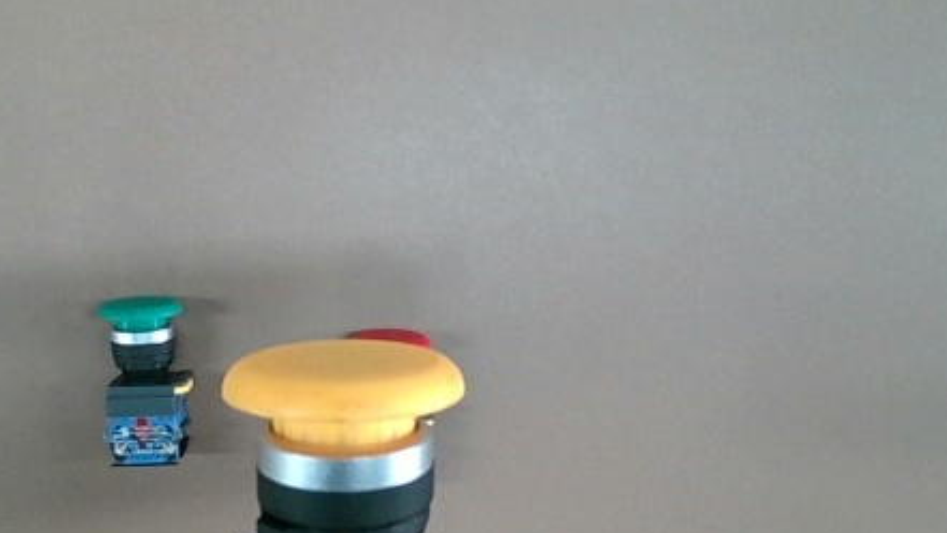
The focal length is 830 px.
At full length, the yellow button at <331, 394> measures close to 1.6 in.
The yellow button at <331, 394> lies at roughly 5.3 in from the camera.
The distance of the green-capped button at <129, 312> from the yellow button at <331, 394> is about 11.0 in.
The estimated depth of the green-capped button at <129, 312> from the camera is 15.2 in.
